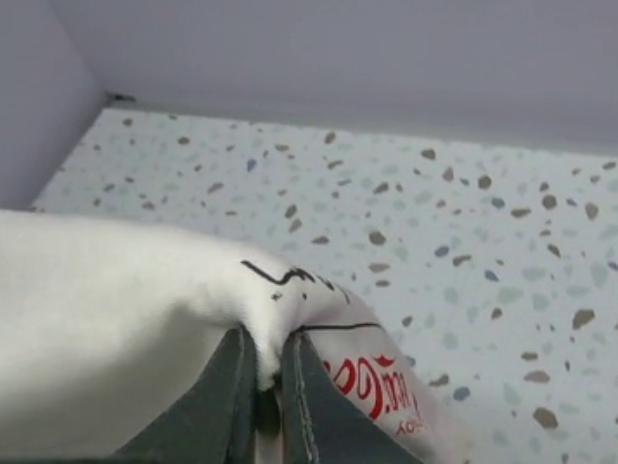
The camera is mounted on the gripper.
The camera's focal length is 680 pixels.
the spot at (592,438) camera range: 55 cm.
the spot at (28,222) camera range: 20 cm.
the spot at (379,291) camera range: 69 cm.
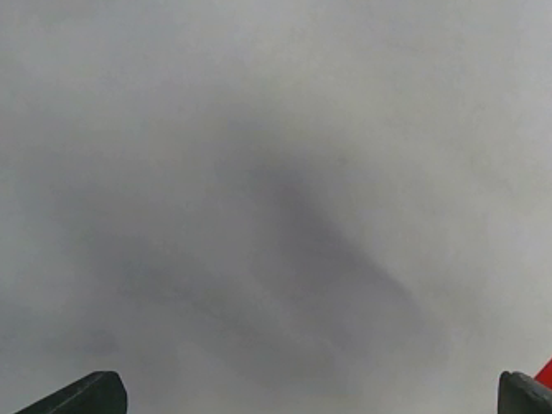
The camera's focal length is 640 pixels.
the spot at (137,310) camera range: 16 cm.
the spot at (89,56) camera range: 15 cm.
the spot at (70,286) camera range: 16 cm.
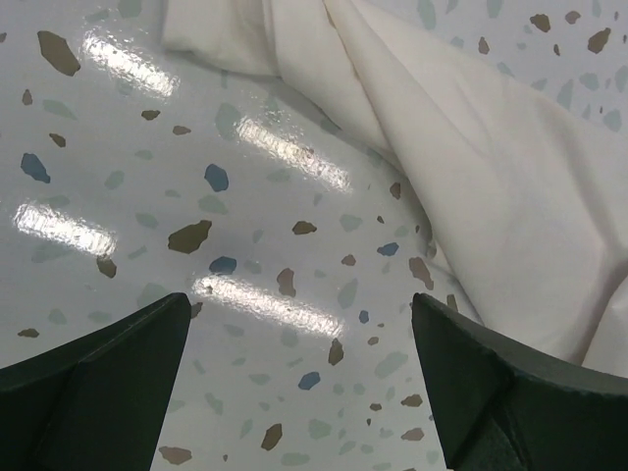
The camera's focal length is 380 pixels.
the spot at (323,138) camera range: 23 cm.
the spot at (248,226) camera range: 23 cm.
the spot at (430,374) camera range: 13 cm.
